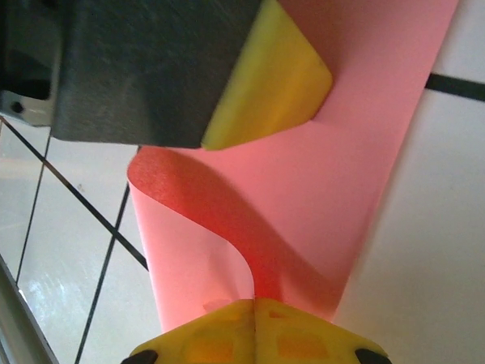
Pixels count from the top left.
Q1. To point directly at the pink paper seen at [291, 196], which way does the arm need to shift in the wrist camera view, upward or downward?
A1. Up.

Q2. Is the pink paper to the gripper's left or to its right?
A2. Right.

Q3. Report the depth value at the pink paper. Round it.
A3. 10 centimeters.

